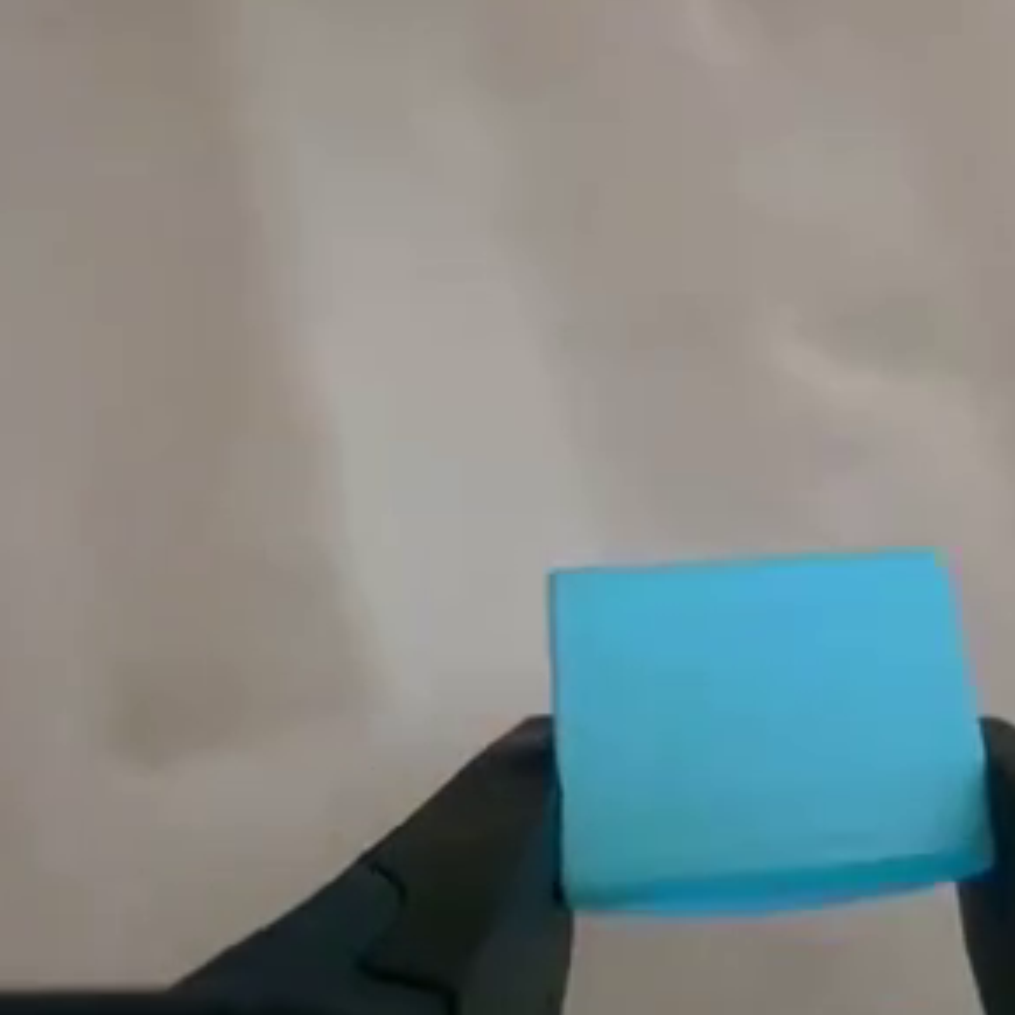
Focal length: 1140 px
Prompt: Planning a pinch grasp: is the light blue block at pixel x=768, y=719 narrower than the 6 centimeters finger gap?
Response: yes

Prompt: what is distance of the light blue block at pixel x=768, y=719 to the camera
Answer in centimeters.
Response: 9.2 centimeters

